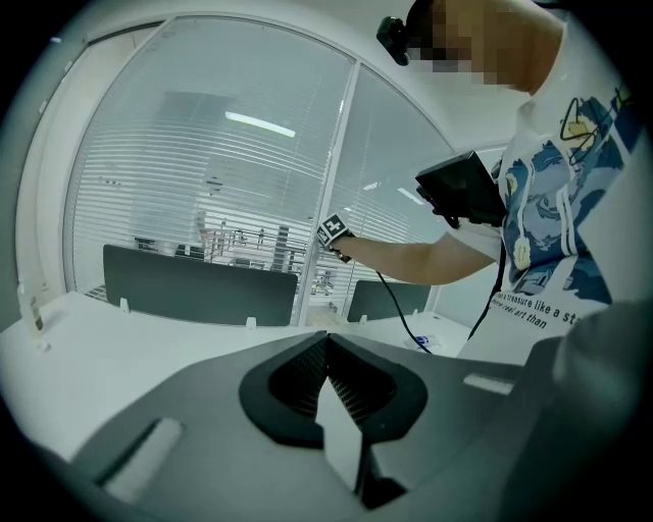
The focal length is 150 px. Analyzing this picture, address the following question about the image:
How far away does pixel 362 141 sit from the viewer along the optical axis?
0.688m

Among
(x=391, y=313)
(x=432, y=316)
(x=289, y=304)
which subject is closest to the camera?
(x=289, y=304)

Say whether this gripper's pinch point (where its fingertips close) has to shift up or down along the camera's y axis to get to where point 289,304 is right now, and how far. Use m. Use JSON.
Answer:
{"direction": "down", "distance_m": 0.141}

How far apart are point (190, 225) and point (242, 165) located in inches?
11.35

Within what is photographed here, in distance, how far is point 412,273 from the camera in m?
0.328

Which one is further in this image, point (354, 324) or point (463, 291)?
point (463, 291)

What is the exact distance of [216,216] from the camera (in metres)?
0.474

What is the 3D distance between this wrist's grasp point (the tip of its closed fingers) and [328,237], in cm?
37.3

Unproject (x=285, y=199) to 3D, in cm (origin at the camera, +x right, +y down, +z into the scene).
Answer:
(-15.9, -23.1, 57.8)

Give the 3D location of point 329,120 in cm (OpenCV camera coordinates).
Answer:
(1.8, -65.5, 59.3)

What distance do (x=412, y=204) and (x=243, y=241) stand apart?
0.990 meters

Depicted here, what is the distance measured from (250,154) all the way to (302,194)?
259 millimetres

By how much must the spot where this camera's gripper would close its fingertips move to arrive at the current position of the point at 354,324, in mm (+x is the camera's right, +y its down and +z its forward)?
(147, 304, 660)

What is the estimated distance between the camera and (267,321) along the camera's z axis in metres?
0.582

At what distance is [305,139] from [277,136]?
0.124 meters

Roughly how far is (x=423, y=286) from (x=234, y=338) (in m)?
1.214

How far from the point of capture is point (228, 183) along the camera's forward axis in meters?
0.472

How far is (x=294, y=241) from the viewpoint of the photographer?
0.616 m

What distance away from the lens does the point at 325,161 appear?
24.58 inches

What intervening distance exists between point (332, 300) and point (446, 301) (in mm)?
1141

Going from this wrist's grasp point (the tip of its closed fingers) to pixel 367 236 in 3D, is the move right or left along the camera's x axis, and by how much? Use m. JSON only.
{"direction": "right", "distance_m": 0.212}

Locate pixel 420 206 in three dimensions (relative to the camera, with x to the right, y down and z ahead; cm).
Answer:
(66.0, -35.4, 93.7)

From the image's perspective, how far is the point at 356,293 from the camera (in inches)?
29.89

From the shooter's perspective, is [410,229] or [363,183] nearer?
[363,183]

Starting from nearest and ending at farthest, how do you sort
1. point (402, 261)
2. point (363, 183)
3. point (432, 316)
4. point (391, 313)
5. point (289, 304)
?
point (402, 261) → point (289, 304) → point (363, 183) → point (391, 313) → point (432, 316)

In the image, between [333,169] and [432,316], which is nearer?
[333,169]

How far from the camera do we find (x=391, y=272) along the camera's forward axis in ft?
1.218
